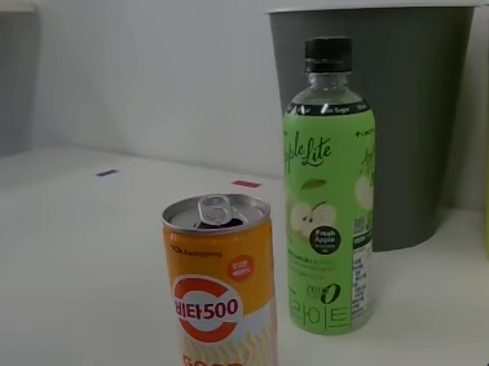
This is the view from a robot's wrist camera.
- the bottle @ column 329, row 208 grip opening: 2.4 inches
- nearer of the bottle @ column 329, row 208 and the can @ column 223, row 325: the can
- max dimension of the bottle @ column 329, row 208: 8.0 inches
